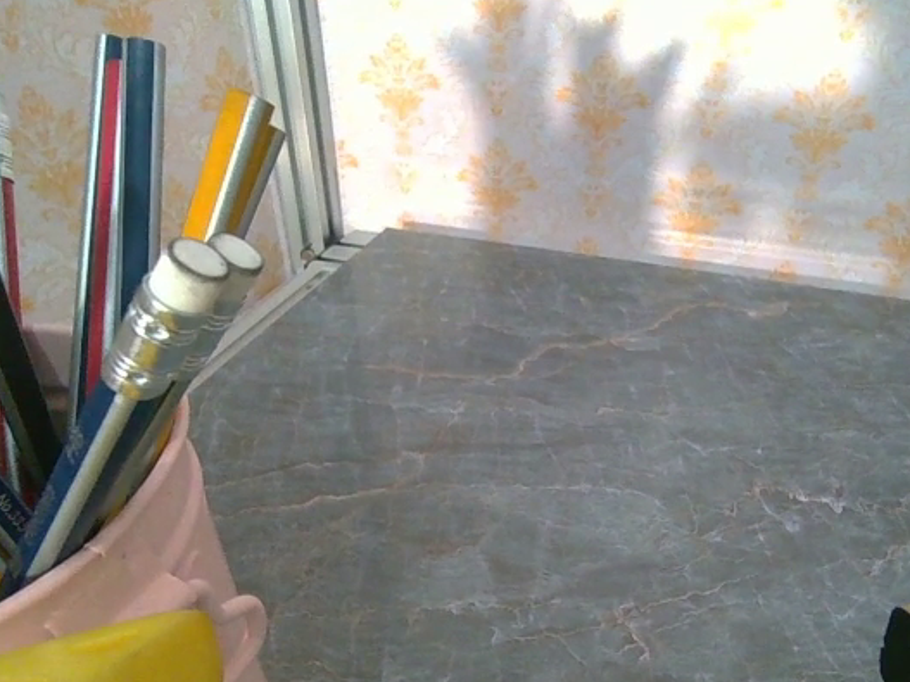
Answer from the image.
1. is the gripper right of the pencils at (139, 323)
Yes
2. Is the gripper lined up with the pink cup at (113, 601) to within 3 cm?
No
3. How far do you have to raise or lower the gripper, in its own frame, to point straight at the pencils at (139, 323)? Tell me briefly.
Roughly 4.4 cm up.
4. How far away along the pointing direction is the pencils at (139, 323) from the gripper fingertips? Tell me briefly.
That'd be 0.7 cm.
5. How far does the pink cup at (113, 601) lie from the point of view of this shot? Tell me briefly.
It's 10.7 cm away.
